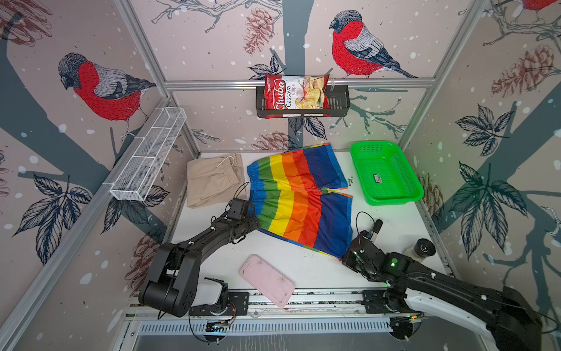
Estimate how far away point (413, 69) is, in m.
0.938
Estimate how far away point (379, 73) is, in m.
0.961
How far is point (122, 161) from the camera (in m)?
0.708
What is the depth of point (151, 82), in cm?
90.6
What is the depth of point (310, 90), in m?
0.892
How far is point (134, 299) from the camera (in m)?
0.763
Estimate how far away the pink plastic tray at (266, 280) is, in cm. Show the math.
Opposite edges: (243, 262), (290, 298)
Physical span ~ 21.1 cm
Apparent span = sqrt((290 - 243)**2 + (298 - 262)**2) = 59 px
Focal length ~ 210 px
Depth = focal length * physical span / apparent span = 210 * 21.1 / 59 = 75.1 cm
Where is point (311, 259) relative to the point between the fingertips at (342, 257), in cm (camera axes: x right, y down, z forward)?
-12.3, 1.0, 0.6
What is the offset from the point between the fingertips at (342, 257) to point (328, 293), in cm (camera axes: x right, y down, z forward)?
-6.9, 10.3, -6.5
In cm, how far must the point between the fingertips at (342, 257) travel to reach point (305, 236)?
16.7
